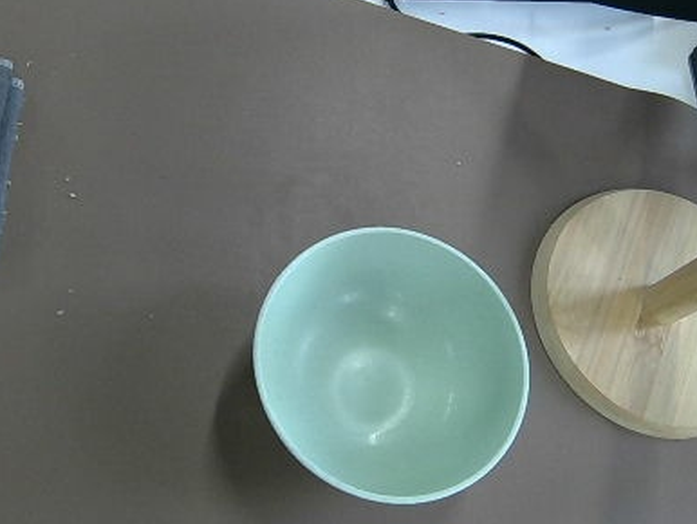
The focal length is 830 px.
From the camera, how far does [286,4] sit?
1.733 ft

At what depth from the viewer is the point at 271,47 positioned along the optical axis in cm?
51.4

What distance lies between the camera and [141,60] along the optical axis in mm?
492

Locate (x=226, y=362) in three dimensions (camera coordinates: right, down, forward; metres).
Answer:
(-0.064, 0.053, 0.437)

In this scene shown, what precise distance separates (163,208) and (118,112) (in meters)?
0.066

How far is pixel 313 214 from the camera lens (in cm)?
47.9

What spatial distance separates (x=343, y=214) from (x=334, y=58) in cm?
10.6

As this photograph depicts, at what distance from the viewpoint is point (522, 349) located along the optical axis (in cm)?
41.2

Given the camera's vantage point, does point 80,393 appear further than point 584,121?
No

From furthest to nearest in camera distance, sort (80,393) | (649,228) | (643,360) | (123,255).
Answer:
(649,228), (643,360), (123,255), (80,393)

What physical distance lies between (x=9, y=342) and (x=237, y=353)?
4.57 inches

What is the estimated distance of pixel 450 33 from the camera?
54.6cm

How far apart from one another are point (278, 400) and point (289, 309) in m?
0.046

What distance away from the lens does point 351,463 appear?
40.7 cm

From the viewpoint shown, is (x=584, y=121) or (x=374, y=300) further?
(x=584, y=121)

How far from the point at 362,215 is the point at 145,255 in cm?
12.6

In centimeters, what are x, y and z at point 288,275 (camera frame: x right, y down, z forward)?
(-2.9, 0.7, 40.0)

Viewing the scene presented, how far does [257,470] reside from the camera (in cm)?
42.1

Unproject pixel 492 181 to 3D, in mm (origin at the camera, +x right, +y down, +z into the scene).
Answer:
(87, -49, 513)

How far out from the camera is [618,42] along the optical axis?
71.0 cm

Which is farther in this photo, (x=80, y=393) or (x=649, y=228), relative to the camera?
(x=649, y=228)

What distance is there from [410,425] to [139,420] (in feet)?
0.453

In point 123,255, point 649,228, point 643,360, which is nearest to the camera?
point 123,255
